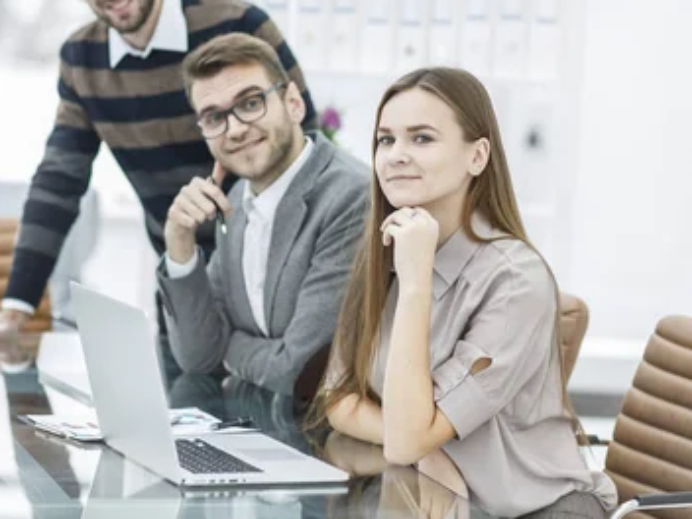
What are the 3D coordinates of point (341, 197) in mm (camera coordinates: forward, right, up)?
(3085, -9, 114)

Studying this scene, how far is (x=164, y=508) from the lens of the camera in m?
1.96

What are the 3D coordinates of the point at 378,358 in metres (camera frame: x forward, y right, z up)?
(2.53, 0.05, -0.15)

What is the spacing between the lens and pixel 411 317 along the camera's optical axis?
91.0 inches

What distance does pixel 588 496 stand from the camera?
2396 millimetres

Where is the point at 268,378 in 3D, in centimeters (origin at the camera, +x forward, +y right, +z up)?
(292, -13, -21)

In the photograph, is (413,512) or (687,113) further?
(687,113)

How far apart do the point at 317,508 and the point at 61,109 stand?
2048mm

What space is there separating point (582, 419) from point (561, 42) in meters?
1.41

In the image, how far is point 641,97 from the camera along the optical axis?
664 cm

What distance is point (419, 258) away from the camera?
7.65 ft

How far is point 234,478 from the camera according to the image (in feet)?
6.79

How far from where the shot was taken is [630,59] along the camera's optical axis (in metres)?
6.61

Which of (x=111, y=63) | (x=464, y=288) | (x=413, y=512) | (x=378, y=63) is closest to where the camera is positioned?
(x=413, y=512)

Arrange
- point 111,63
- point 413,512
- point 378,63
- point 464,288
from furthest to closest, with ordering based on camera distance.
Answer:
point 378,63, point 111,63, point 464,288, point 413,512

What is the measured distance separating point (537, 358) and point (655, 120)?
4.42 metres

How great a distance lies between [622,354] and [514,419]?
4.23 metres

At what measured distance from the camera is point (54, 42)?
263 inches

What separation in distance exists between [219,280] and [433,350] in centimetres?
90

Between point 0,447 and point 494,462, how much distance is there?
2.23 ft

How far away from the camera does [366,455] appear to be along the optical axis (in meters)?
2.37

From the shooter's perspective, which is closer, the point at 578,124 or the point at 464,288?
the point at 464,288

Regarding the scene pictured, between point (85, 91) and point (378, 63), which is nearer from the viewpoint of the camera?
point (85, 91)
